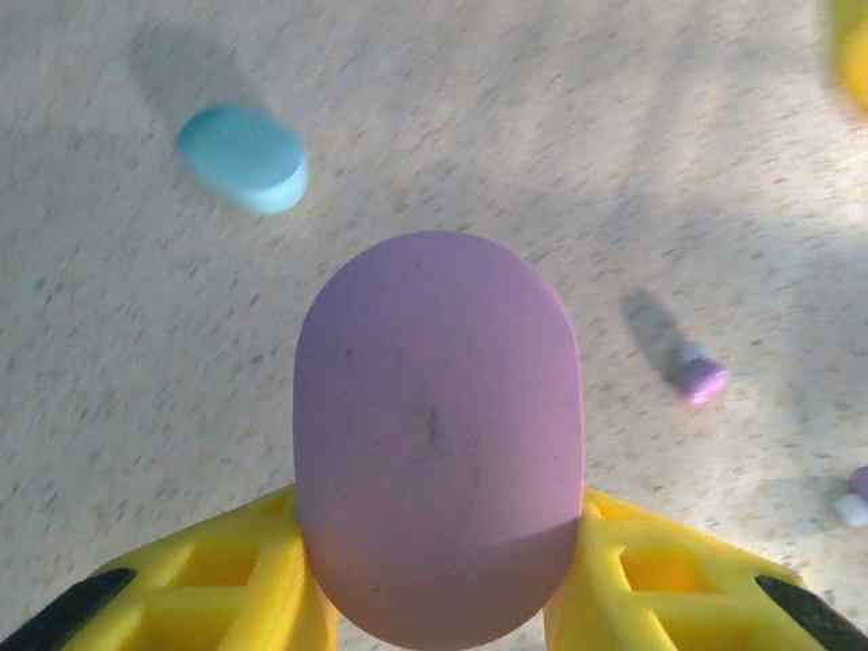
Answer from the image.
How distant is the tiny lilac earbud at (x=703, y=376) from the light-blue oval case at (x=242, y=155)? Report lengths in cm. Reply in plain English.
A string stretched from the light-blue oval case at (x=242, y=155) to the tiny lilac earbud at (x=703, y=376) would measure 22.0 centimetres.
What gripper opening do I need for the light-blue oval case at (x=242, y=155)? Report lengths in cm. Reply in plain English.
The breadth of the light-blue oval case at (x=242, y=155) is about 4.3 centimetres.
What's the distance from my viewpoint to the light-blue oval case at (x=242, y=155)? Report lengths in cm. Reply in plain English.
The light-blue oval case at (x=242, y=155) lies at roughly 23.3 centimetres from the camera.
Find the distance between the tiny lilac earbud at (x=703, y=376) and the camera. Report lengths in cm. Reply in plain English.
In camera coordinates, the tiny lilac earbud at (x=703, y=376) has a depth of 21.7 centimetres.
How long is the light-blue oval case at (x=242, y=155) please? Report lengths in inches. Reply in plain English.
The true length of the light-blue oval case at (x=242, y=155), not its pixel size, is 2.4 inches.
